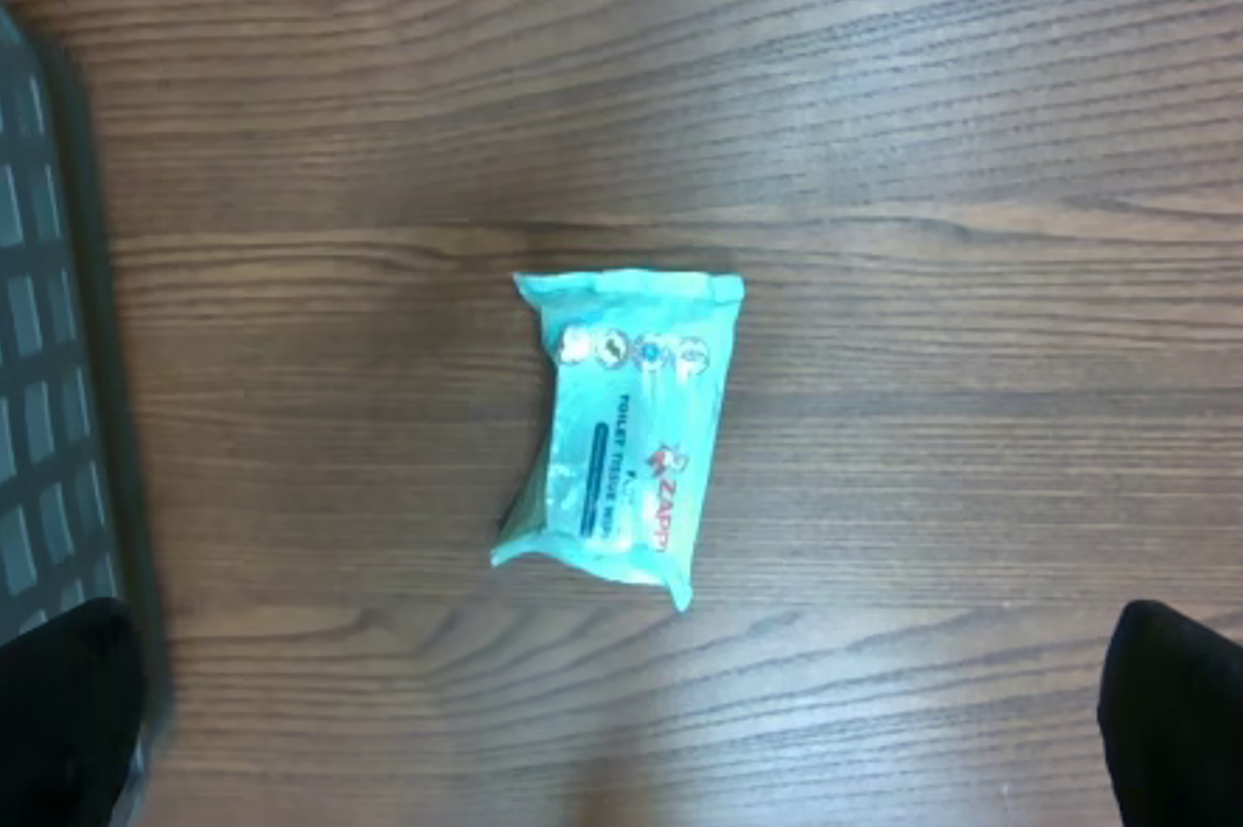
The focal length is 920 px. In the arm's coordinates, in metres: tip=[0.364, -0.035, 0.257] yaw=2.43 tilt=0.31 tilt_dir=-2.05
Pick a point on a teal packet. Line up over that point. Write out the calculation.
Teal packet: at (638, 326)
Spot straight below the gripper: (655, 315)
Offset right in the image ≈ -0.006 m
Offset up in the image ≈ -0.004 m
Image right, in the arm's axes = (cos(yaw), sin(yaw)) = (cos(2.43), sin(2.43)) = (-0.757, 0.653)
Image up, in the arm's axes = (-sin(yaw), cos(yaw)) = (-0.653, -0.757)
Move = offset right * image right + offset up * image up = -0.006 * (-0.757, 0.653) + (-0.004) * (-0.653, -0.757) = (0.007, -0.001) m
Goal = tip + move = (0.364, -0.035) + (0.007, -0.001) = (0.371, -0.036) m
Distance to move = sqrt(0.007^2 + (-0.001)^2) = 0.007 m
Lined up to begin with (within 0.02 m)? 0.007 < 0.02, so yes
